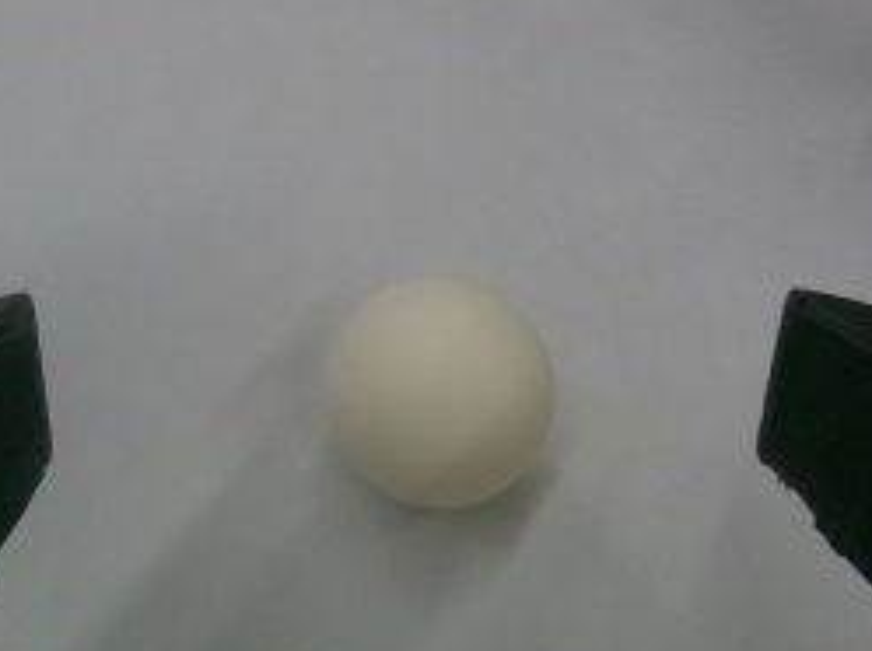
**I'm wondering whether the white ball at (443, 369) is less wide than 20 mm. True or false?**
false

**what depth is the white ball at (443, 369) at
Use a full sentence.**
Looking through the camera, the white ball at (443, 369) is about 0.120 m away.

